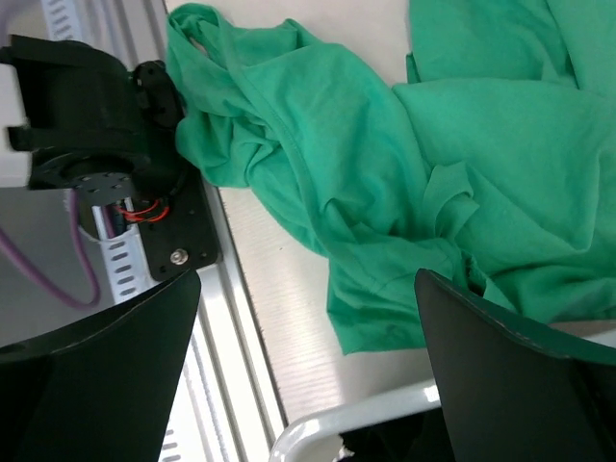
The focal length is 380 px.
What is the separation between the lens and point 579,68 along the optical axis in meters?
0.243

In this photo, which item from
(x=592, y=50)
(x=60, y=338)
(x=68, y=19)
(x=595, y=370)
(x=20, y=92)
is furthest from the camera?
(x=68, y=19)

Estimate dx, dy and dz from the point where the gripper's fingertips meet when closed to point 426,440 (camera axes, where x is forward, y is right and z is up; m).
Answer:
(0.046, 0.063, -0.090)

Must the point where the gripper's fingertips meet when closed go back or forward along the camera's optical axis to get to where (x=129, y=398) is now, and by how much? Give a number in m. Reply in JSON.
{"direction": "back", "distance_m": 0.055}

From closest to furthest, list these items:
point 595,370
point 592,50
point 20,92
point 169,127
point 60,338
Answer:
1. point 595,370
2. point 60,338
3. point 20,92
4. point 592,50
5. point 169,127

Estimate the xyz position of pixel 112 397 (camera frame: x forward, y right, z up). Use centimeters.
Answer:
(8.6, -4.6, -3.7)

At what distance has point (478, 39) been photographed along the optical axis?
0.872ft

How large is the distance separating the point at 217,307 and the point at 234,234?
6.6 centimetres

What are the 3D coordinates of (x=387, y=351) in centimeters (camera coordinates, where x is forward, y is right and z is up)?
(29.9, 6.3, -9.3)

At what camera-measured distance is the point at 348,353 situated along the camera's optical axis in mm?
293

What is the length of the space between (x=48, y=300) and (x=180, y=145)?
8.31 inches

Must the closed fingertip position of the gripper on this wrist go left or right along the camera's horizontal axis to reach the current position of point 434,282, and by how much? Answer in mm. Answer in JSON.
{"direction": "right", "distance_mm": 45}

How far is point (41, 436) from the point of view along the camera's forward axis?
0.217ft

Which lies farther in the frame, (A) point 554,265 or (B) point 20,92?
(A) point 554,265

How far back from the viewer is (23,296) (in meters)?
0.372

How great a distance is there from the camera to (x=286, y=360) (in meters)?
0.317

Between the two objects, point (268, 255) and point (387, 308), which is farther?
point (268, 255)

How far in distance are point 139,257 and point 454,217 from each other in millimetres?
275

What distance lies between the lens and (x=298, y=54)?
0.275 meters

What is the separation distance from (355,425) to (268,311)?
0.140m

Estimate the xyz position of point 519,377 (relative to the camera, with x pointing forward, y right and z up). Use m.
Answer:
(0.077, 0.043, -0.029)

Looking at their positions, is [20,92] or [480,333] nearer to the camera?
[480,333]

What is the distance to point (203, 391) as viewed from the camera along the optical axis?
0.328 meters

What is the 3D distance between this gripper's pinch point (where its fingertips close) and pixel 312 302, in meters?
0.170

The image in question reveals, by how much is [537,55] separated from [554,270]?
0.487 ft

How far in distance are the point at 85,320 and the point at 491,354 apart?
10.1 cm

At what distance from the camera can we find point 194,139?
0.309m
